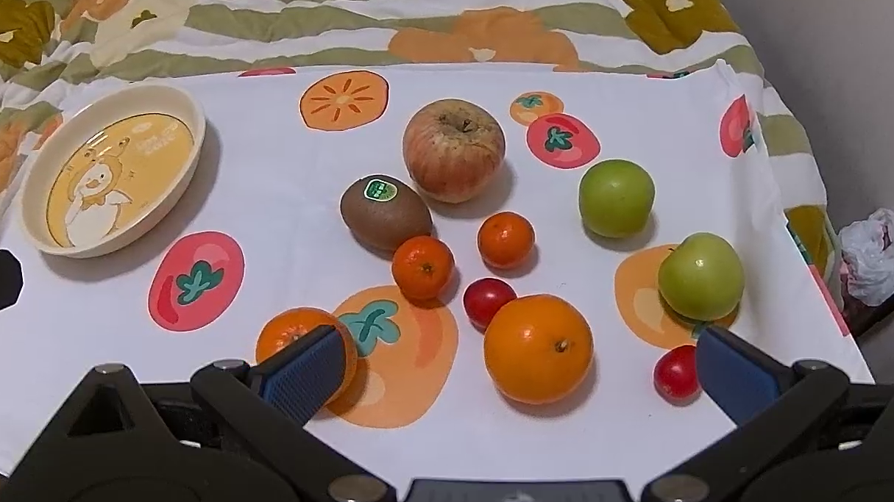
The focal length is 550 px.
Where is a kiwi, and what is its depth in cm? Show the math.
Position in the image: (382, 211)
Edge pixels: (349, 228), (419, 195)
Size in pixels = √((419 - 349)² + (228 - 195)²) = 77 px
True size ≈ 5.2 cm
Depth = focal length · true size / size in pixels = 550 · 5.2 / 77 = 37.1 cm
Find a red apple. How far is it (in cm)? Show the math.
Position in the image: (452, 145)
Edge pixels: (419, 188), (482, 109)
Size in pixels = √((482 - 419)² + (188 - 109)²) = 101 px
True size ≈ 7.0 cm
Depth = focal length · true size / size in pixels = 550 · 7.0 / 101 = 38.1 cm
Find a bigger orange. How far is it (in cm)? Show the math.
Position in the image: (537, 347)
Edge pixels: (484, 349), (592, 349)
Size in pixels = 592 - 484 = 108 px
True size ≈ 5.8 cm
Depth = focal length · true size / size in pixels = 550 · 5.8 / 108 = 29.5 cm
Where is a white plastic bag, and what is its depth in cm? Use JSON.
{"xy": [876, 244], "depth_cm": 71.7}
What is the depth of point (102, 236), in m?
0.346
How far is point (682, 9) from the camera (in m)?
0.878
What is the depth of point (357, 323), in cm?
33.1
